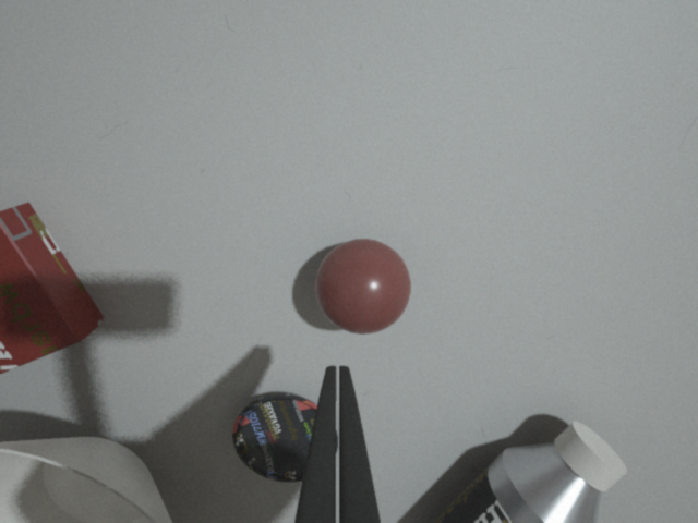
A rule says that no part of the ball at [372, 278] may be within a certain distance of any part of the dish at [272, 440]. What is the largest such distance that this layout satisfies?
about 5 centimetres
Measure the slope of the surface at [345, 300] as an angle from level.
about 21°
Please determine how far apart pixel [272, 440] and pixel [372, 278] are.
about 13 centimetres
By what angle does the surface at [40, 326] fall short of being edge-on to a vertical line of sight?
about 90°
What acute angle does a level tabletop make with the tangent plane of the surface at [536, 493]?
about 58°
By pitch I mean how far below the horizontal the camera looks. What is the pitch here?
about 71°
